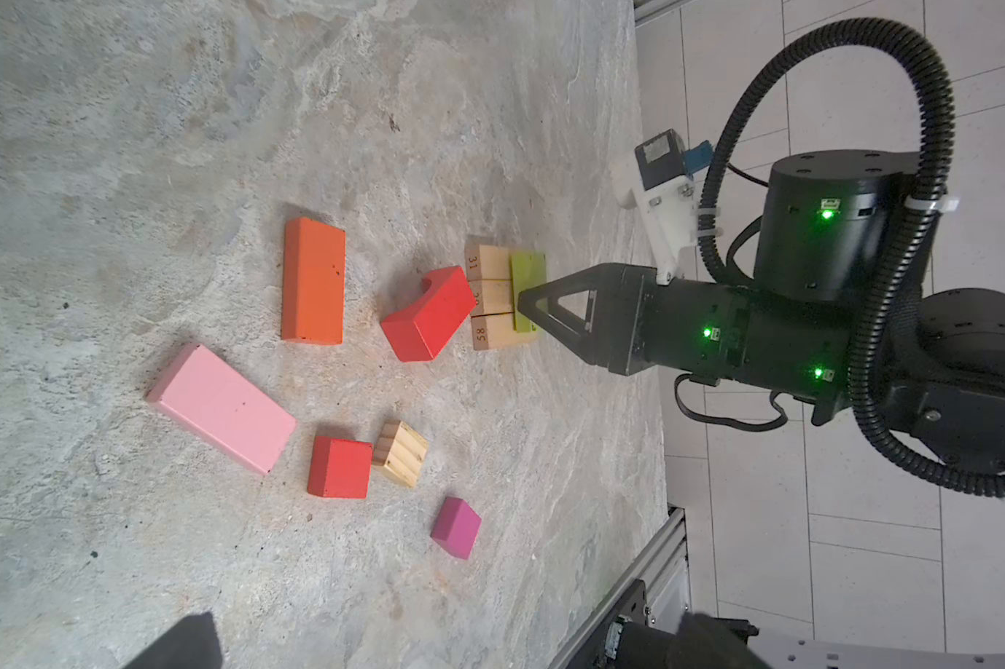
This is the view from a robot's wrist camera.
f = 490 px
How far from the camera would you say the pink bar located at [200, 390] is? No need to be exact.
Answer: 21 cm.
